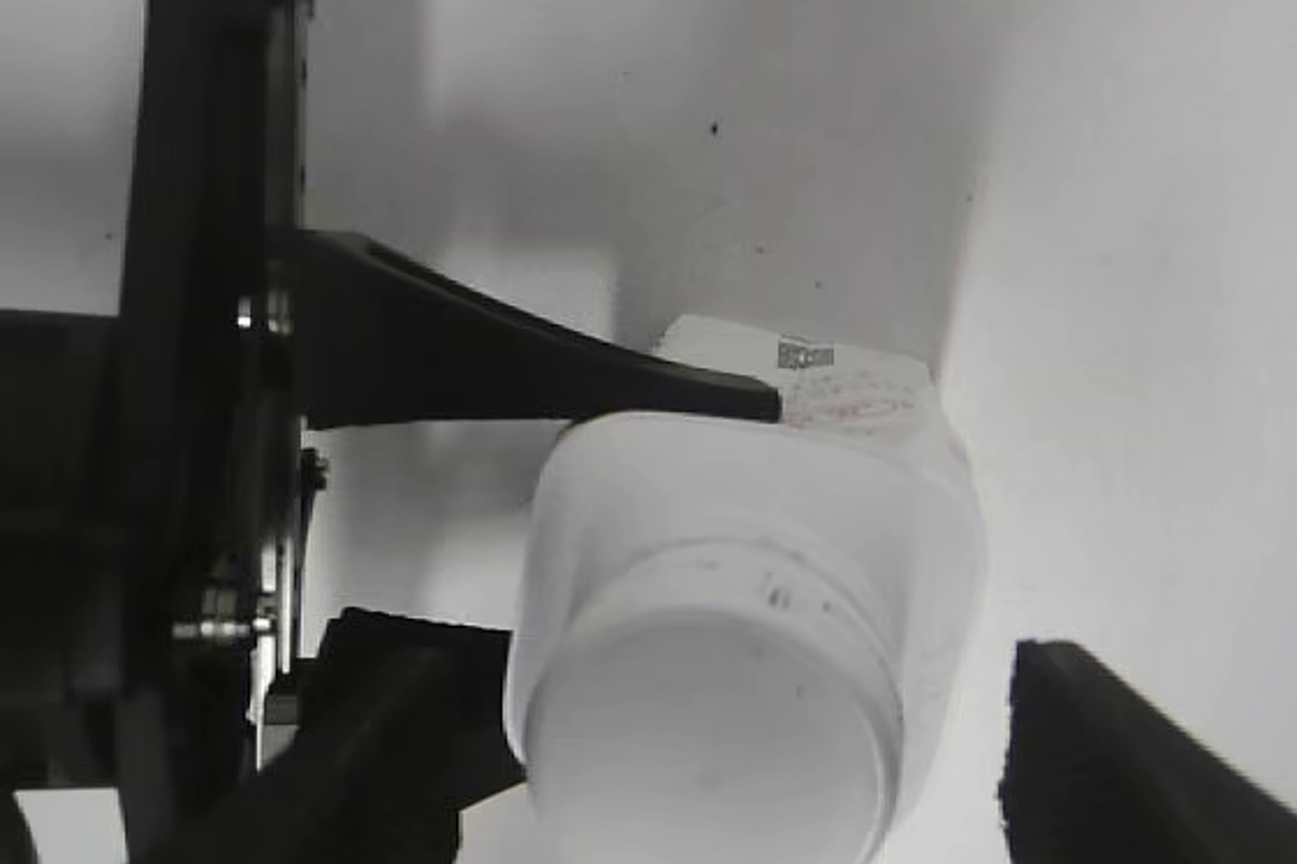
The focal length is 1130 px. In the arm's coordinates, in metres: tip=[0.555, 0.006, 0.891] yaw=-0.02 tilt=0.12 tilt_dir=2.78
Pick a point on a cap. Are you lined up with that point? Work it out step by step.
Cap: pixel (707, 779)
Where the gripper would land: (735, 731)
Error right in the image ~ -0.002 m
Error up in the image ~ 0.001 m
Image right, in the arm's axes = (cos(yaw), sin(yaw)) = (cos(-0.02), sin(-0.02)) = (1.000, -0.020)
Image up, in the arm's axes = (-sin(yaw), cos(yaw)) = (0.020, 1.000)
Move = error right * image right + error up * image up = -0.002 * (1.000, -0.020) + 0.001 * (0.020, 1.000) = (-0.002, 0.001) m
New position = tip + move = (0.555, 0.006) + (-0.002, 0.001) = (0.553, 0.007) m
Length of the move = sqrt((-0.002)**2 + 0.001**2) = 0.002 m
Lined up (within 0.02 m)? 0.002 < 0.02, so yes
